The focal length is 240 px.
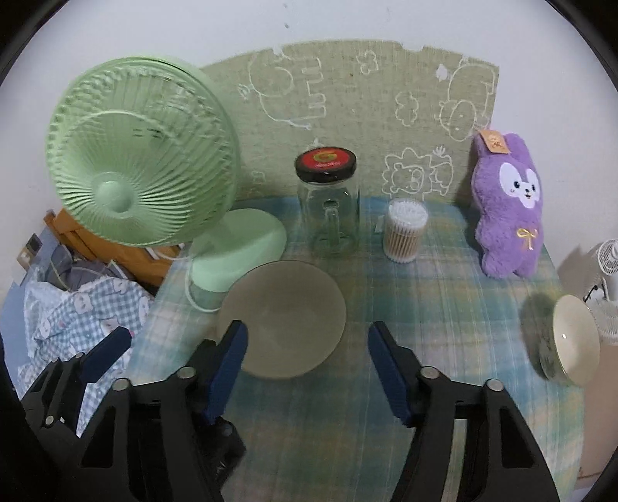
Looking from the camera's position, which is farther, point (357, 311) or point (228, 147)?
point (357, 311)

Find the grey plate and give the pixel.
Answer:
(282, 321)

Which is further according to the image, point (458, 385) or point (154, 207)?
point (154, 207)

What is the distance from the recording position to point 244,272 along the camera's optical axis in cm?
32.2

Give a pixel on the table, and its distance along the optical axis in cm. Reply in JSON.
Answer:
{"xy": [444, 328], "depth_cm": 24.4}

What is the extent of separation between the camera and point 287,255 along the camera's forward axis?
1.153 ft

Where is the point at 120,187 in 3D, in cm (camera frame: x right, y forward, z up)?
(-14.5, 13.6, 6.0)

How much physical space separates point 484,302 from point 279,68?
42.4cm

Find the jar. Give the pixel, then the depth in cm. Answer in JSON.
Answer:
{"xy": [328, 205], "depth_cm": 25.4}

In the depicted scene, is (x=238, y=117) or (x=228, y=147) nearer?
(x=228, y=147)

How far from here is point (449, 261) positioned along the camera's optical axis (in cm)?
30.3

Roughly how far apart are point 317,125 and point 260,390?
361mm

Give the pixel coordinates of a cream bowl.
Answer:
[572, 340]

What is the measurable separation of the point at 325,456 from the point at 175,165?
0.948 ft

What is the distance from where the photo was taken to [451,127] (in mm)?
263

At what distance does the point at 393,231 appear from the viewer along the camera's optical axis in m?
0.29

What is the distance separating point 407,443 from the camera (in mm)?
173

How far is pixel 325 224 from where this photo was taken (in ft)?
0.90

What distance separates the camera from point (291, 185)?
0.41 m

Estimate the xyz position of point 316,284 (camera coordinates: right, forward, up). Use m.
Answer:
(0.009, 0.240, -0.020)

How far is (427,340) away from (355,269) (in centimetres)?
13.4
